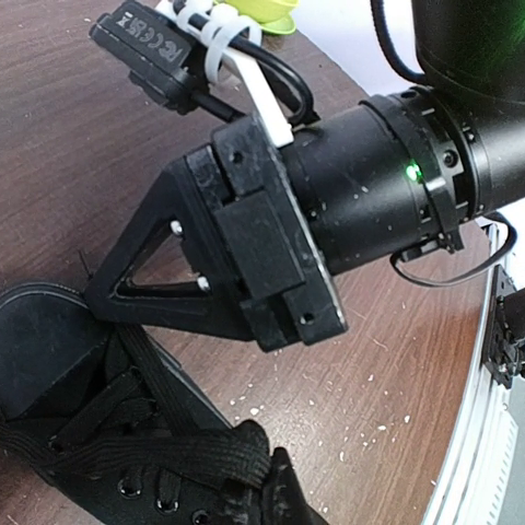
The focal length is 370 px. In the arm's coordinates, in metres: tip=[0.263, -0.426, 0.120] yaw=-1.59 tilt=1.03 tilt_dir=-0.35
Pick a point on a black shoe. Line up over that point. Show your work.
Black shoe: pixel (89, 399)
Spot straight below the gripper: (164, 460)
Error right in the image: about -0.045 m
Error up in the image: about 0.022 m
Image right, in the arm's axes = (cos(yaw), sin(yaw)) = (cos(-1.59), sin(-1.59)) = (-0.019, -1.000)
Image up, in the arm's axes = (-sin(yaw), cos(yaw)) = (1.000, -0.019)
Move = error right * image right + error up * image up = -0.045 * (-0.019, -1.000) + 0.022 * (1.000, -0.019) = (0.023, 0.045) m
Target = tip + move = (0.263, -0.426) + (0.023, 0.045) = (0.286, -0.381) m
Distance to move = sqrt(0.023^2 + 0.045^2) = 0.051 m
Lined up before the move (within 0.02 m)? 0.051 >= 0.02, so no
